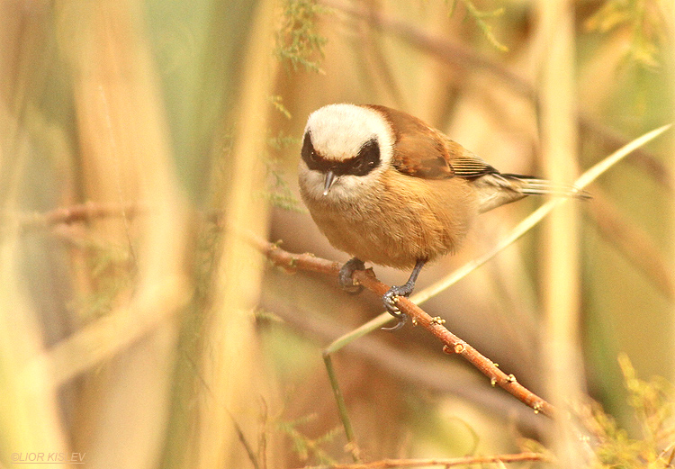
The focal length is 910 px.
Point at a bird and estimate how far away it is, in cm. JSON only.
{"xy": [398, 190], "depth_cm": 23.4}
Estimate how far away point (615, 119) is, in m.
0.273
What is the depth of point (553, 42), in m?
0.197
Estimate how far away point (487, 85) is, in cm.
27.1
